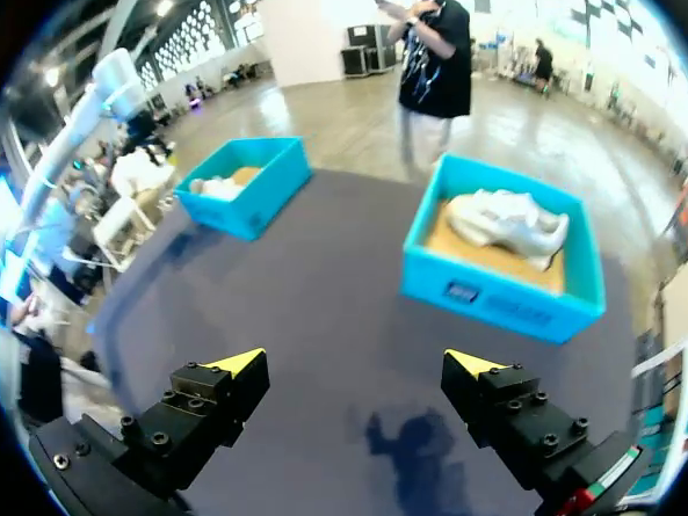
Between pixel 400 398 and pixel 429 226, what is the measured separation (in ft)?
1.189

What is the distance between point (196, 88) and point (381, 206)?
327.00 inches

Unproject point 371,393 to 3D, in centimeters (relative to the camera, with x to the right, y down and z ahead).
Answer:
(4.5, 22.7, 36.2)

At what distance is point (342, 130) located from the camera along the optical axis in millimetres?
2698

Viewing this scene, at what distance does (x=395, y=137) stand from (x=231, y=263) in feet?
7.936

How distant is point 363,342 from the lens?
420 millimetres

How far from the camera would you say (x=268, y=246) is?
60.2 cm

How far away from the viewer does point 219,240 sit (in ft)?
2.154

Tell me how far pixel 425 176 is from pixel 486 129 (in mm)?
2185

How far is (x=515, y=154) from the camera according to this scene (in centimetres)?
202.2

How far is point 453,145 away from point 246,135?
2.978 metres

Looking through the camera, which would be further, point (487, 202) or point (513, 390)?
point (487, 202)

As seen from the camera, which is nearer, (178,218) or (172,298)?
(172,298)

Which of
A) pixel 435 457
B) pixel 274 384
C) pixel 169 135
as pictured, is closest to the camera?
pixel 435 457

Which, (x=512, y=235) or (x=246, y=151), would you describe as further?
(x=246, y=151)

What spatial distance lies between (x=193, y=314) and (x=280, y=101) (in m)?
5.039

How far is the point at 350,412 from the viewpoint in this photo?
0.348 metres

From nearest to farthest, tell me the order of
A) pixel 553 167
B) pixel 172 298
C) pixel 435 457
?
pixel 435 457
pixel 172 298
pixel 553 167

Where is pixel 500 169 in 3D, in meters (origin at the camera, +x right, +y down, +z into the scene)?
(0.344, -0.200, 0.437)

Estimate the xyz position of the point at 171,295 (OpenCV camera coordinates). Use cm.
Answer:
(-49.7, 10.1, 56.7)

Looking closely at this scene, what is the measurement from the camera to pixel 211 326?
1.603 feet

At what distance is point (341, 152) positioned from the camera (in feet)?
7.748

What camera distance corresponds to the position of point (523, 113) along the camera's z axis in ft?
9.053
